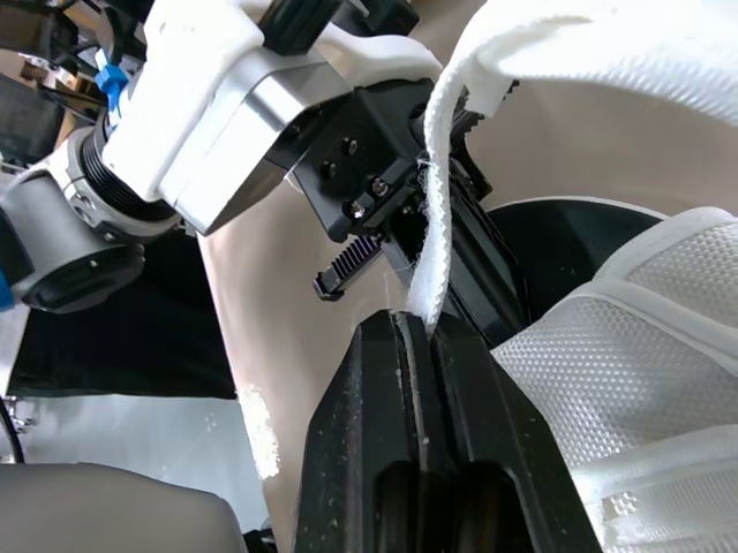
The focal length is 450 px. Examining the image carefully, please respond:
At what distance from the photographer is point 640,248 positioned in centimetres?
10.8

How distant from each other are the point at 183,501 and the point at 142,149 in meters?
0.220

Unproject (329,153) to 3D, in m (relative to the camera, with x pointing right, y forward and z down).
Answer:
(-0.012, 0.136, -0.037)

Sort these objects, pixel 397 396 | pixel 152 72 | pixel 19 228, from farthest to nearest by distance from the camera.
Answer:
1. pixel 19 228
2. pixel 152 72
3. pixel 397 396

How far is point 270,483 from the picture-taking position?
0.239 meters

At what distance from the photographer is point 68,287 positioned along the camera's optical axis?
0.761 ft

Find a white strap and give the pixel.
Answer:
[444,220]

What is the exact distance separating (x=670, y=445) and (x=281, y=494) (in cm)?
19.0

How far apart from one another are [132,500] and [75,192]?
0.156 m

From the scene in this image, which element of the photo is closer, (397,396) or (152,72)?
(397,396)

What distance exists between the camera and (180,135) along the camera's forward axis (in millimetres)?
98

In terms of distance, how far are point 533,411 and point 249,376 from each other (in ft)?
0.749

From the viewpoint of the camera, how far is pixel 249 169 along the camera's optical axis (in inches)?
3.90

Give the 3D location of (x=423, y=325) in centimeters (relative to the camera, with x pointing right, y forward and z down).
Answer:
(1.0, 8.2, 0.8)

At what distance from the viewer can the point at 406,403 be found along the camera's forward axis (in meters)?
0.063

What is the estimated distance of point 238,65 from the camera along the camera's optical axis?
0.093m

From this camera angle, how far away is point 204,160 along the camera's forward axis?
0.329ft

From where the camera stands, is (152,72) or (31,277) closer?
(152,72)
